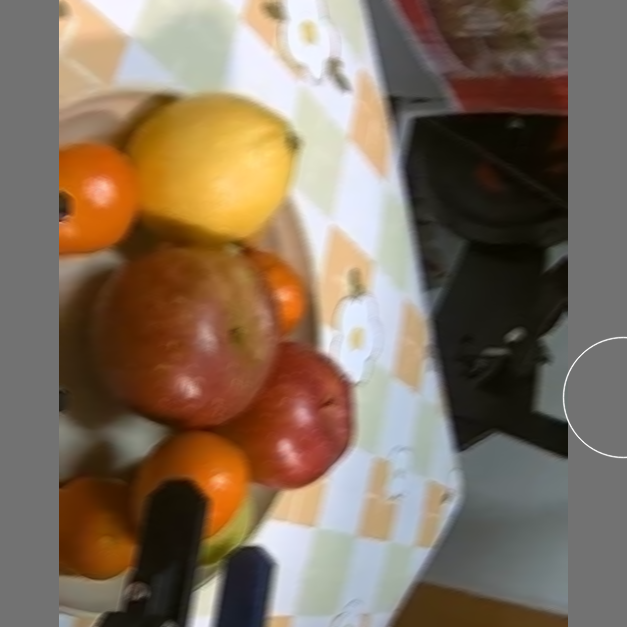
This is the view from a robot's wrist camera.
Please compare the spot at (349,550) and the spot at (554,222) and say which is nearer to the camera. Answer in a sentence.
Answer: Looking at the spot at (349,550) and the spot at (554,222), what sits nearer the lens is the spot at (349,550).
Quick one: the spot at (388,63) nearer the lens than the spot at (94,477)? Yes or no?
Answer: no
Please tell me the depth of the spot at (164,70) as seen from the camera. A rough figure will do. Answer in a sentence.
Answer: The z-distance from the camera to the spot at (164,70) is 26cm.
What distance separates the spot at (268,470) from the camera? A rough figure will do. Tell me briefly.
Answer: The camera depth at the spot at (268,470) is 25cm.
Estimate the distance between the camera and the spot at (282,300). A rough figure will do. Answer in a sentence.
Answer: The z-distance from the camera to the spot at (282,300) is 27cm.
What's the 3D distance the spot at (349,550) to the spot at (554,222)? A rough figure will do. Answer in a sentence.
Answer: The distance from the spot at (349,550) to the spot at (554,222) is 94cm.
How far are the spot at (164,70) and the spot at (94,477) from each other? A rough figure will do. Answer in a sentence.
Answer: Taking depth into account, the spot at (164,70) and the spot at (94,477) are 16cm apart.
